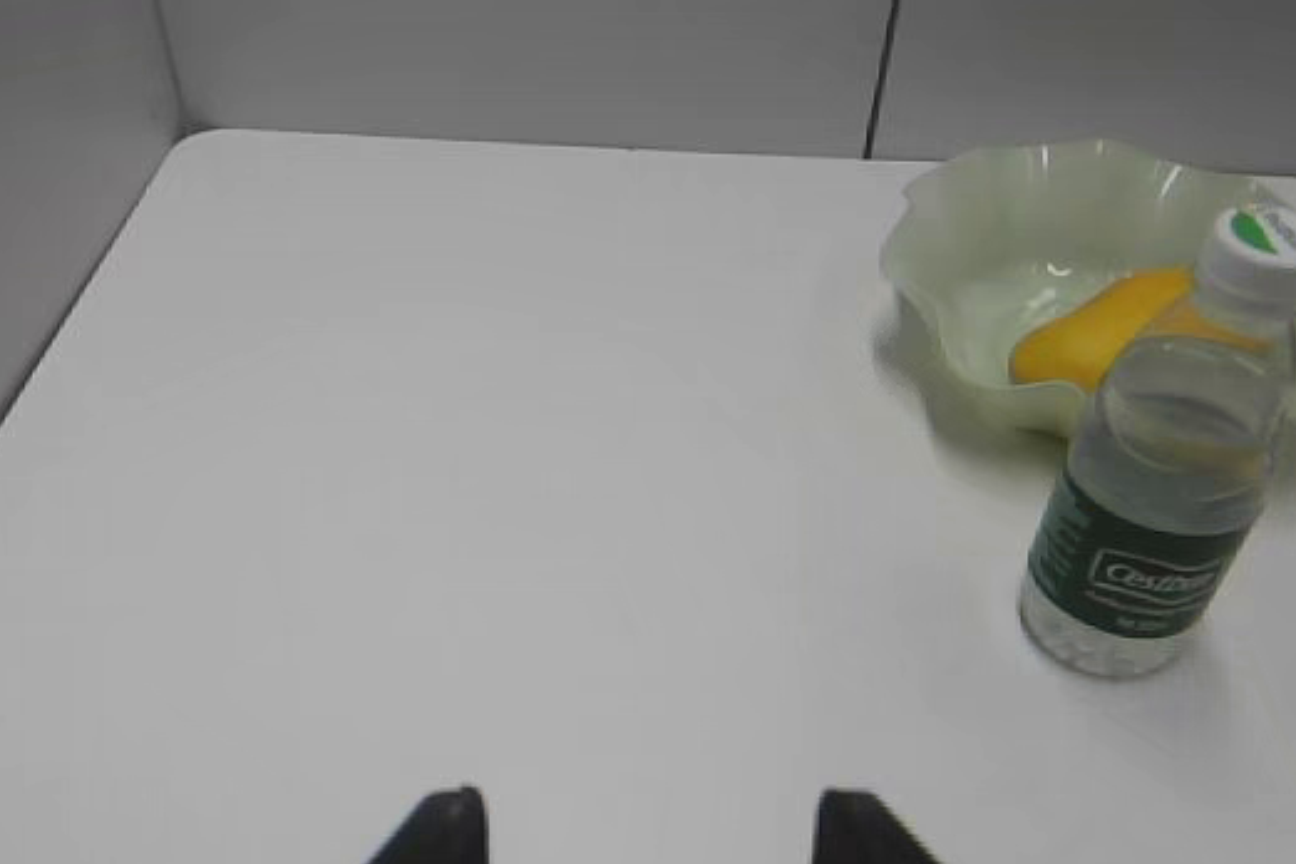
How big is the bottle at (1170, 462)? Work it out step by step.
True span ≈ 17.0 cm
Edges: (1091, 672), (1268, 205)
Span in pixels = √((1268 − 1091)² + (672 − 205)²) = 499 px
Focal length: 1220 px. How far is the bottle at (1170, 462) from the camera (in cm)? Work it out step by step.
Depth = focal length × true span / span in pixels = 1220 × 17.0 / 499 = 41.6 cm
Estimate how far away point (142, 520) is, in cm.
48.9
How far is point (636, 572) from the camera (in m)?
0.476
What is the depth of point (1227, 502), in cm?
38.3
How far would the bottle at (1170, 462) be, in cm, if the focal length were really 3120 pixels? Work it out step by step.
Depth = focal length × true span / span in pixels = 3120 × 17.0 / 499 = 106.3 cm
